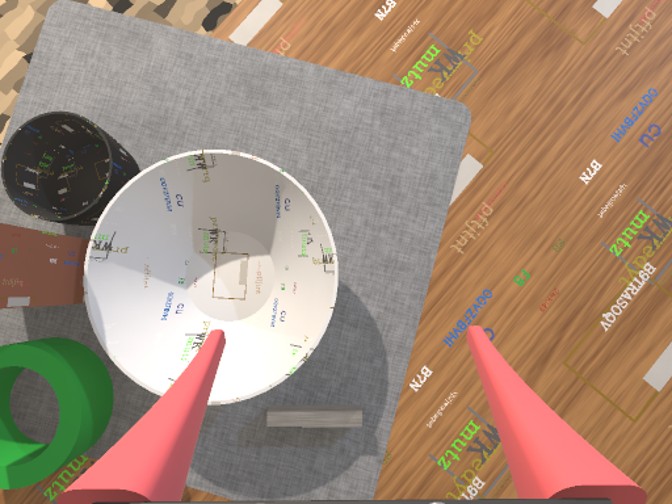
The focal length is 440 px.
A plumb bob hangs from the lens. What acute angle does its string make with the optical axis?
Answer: 5°
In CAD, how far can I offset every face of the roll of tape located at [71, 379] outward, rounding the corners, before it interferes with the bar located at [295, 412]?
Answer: 14cm
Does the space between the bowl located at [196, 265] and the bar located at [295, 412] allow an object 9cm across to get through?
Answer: No
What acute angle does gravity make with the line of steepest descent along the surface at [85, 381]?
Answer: 0°
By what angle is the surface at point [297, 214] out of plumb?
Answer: 42°
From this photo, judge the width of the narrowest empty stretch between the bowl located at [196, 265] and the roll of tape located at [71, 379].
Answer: 4cm
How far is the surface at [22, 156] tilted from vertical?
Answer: 2°
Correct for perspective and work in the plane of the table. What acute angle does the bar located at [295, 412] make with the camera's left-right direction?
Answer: 0°
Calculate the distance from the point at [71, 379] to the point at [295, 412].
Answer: 18cm
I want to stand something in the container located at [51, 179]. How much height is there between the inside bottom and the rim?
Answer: 6cm
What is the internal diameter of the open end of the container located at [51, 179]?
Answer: 8cm
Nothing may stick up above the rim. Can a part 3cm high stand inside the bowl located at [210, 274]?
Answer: Yes
